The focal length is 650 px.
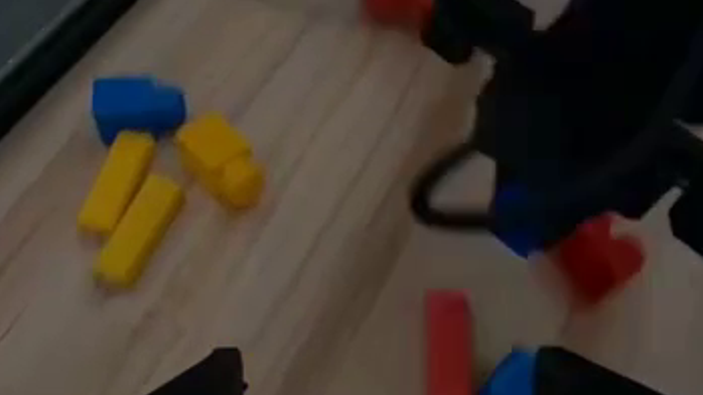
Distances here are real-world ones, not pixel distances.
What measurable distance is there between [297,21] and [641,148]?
0.355 m

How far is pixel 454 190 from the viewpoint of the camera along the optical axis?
1.475 feet

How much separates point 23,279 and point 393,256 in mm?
227

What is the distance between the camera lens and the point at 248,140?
45.9 cm

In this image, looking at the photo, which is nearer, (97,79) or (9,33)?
(97,79)

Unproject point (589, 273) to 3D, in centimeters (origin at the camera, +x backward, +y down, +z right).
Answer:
(-40.4, 4.7, 14.7)

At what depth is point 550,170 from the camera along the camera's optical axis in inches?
9.69

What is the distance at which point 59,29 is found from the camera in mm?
483

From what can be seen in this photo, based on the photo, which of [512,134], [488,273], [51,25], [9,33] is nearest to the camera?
[512,134]

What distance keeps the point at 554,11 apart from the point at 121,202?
0.385 metres

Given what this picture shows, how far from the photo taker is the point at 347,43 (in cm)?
52.1

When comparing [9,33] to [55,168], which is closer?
[55,168]

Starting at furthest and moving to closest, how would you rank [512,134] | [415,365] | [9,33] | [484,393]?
[9,33] > [415,365] > [484,393] > [512,134]

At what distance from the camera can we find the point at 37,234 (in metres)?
0.402

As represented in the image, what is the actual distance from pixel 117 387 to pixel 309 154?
19.9 cm

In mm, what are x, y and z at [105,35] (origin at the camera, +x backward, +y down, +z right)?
(-504, -122, -186)

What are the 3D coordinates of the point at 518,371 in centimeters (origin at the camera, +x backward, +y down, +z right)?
(-34.4, 9.4, 9.0)

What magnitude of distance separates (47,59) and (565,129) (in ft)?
1.239

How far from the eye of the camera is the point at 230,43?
510 mm

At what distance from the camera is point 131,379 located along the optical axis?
35.4 centimetres

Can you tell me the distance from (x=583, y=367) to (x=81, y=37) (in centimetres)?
47.8

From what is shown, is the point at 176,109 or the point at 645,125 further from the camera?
the point at 176,109

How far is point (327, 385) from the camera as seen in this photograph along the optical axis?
0.363 m
